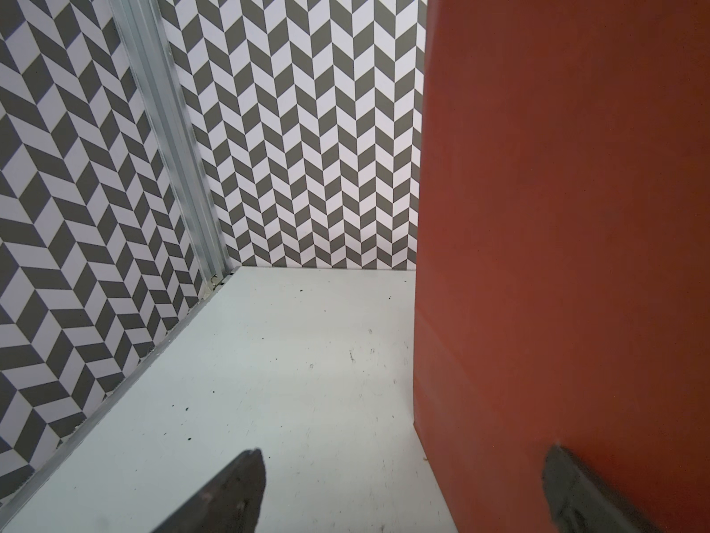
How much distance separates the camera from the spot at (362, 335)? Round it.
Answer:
Roughly 12 inches.
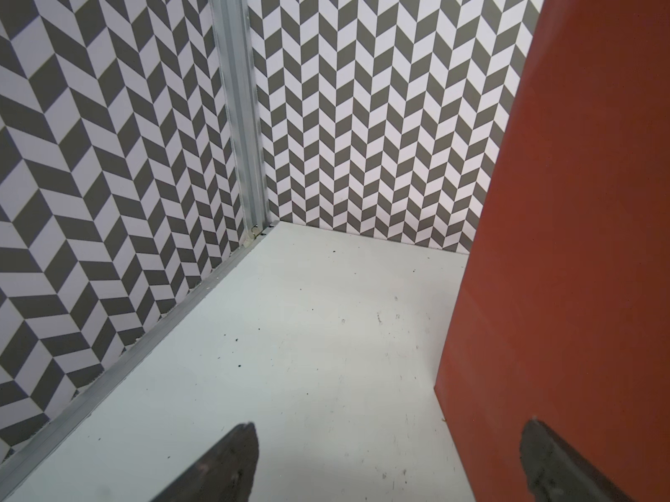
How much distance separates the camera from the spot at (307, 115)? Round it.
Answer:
Roughly 15 inches.
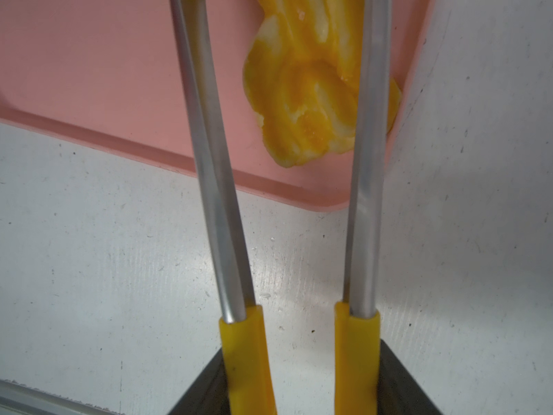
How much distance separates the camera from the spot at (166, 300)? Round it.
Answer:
Roughly 6 inches.
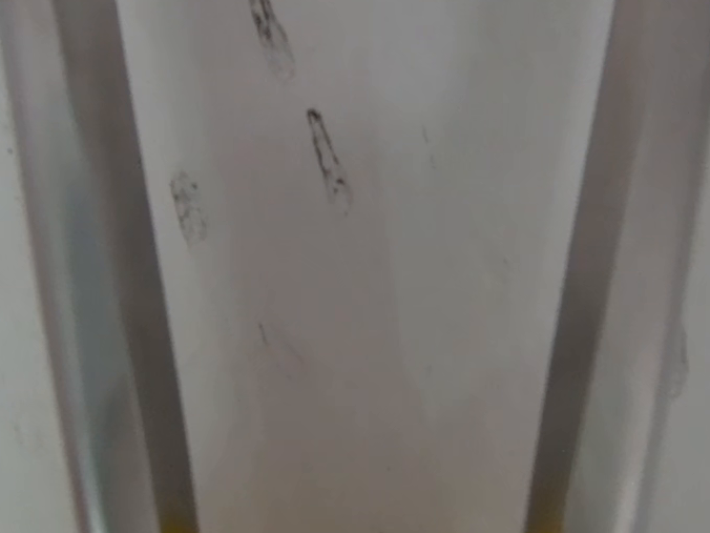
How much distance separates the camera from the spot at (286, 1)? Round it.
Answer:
Roughly 4 inches.
